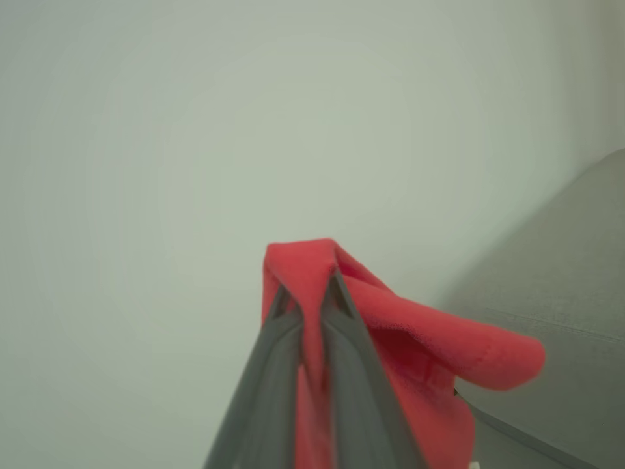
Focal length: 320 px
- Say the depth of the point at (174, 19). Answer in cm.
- It's 33 cm away.
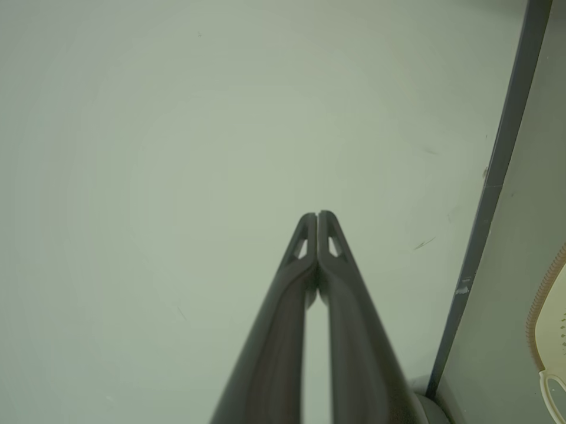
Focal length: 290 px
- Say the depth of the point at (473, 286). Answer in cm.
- It's 77 cm away.
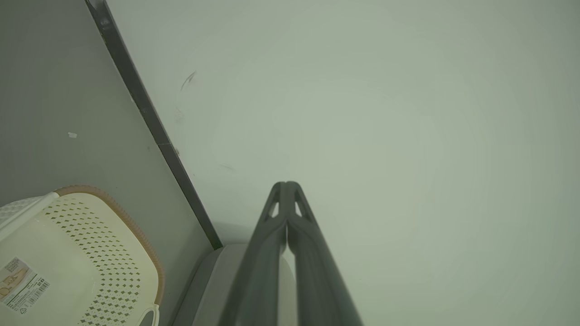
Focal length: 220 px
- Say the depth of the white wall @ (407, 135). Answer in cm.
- It's 52 cm away.
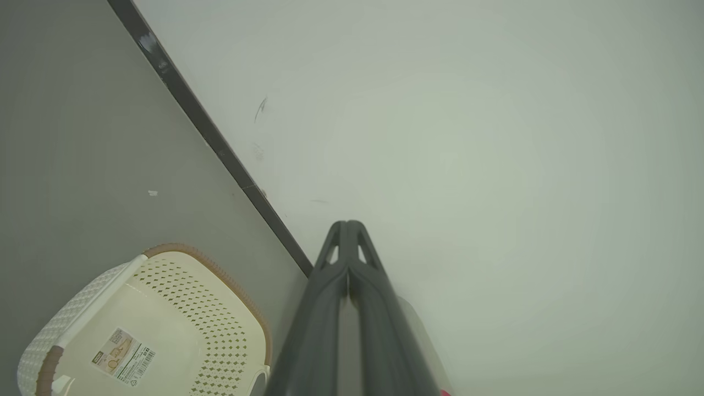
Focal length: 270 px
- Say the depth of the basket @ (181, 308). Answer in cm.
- It's 43 cm away.
